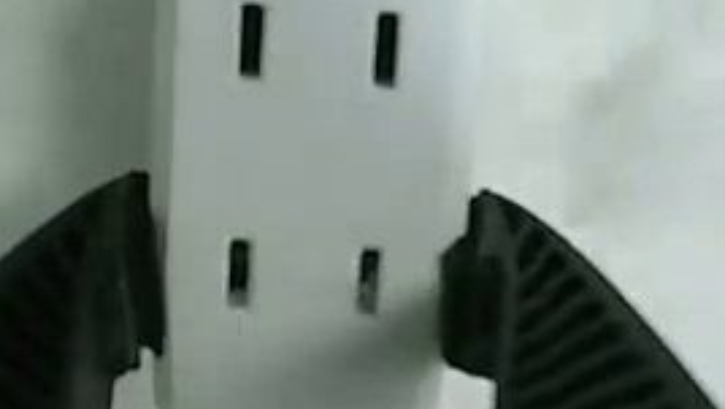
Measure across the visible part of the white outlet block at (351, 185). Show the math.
Real span ≈ 3.2 cm
Edge pixels: (150, 191), (469, 182)
Span in the image = sqrt((469 - 150)^2 + (191 - 182)^2) = 319 px
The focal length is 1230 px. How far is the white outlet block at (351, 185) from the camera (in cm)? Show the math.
Distance = focal length * real span / span in the image = 1230 * 3.2 / 319 = 12.3 cm
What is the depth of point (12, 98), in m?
0.16
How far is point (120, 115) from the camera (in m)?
0.16
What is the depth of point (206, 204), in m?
0.12
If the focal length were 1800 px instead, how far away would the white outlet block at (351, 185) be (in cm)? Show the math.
Distance = focal length * real span / span in the image = 1800 * 3.2 / 319 = 18.1 cm
